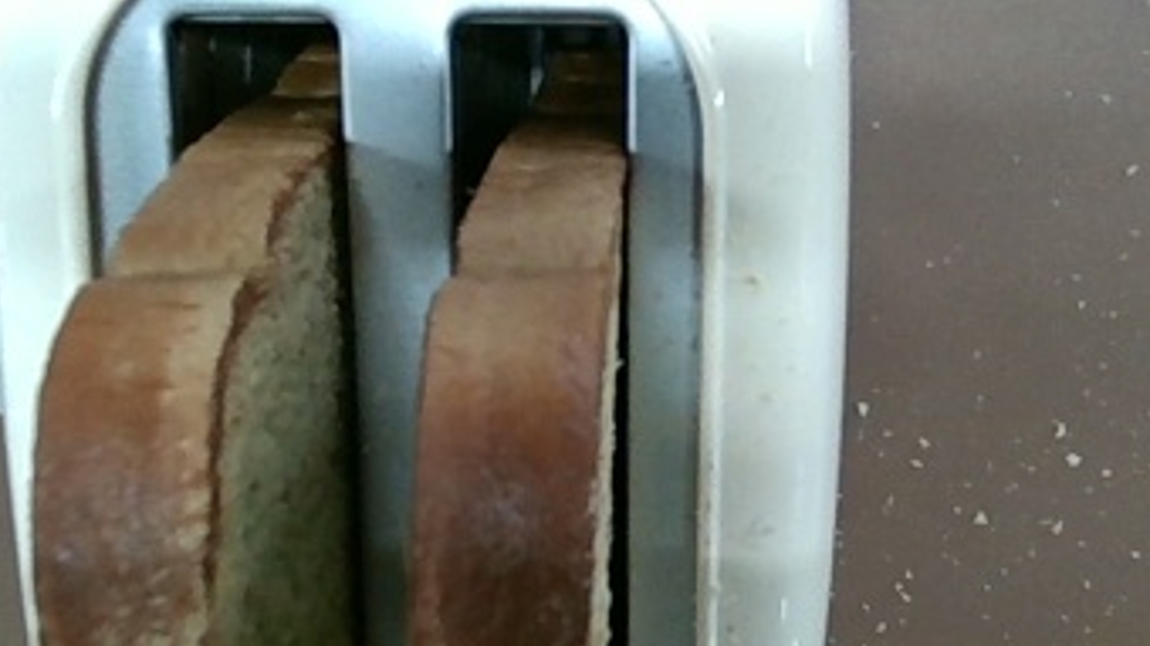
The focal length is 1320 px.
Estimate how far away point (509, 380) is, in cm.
13.6
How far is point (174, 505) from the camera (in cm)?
12.9
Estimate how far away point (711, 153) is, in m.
0.183
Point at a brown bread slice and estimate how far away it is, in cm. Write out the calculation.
Location: (512, 532)
Edge pixels: (413, 539), (606, 545)
Apparent size = sqrt((606 - 413)**2 + (545 - 539)**2) = 193 px
Physical size ~ 1.9 cm
Depth = focal length * physical size / apparent size = 1320 * 1.9 / 193 = 13.0 cm
